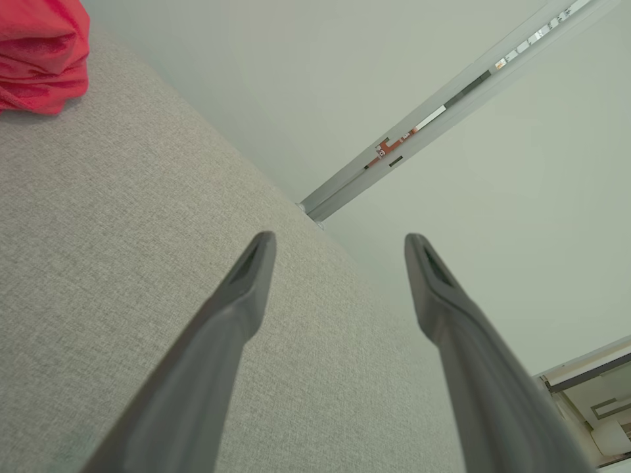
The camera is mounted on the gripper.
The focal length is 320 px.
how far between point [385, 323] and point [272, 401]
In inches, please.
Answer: ~10 inches
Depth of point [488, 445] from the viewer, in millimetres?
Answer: ~55 millimetres
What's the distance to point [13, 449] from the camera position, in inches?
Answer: ~5 inches
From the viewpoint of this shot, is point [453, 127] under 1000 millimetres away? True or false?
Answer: true
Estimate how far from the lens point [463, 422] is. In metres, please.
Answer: ~0.06 metres
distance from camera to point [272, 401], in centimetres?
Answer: ~24 centimetres
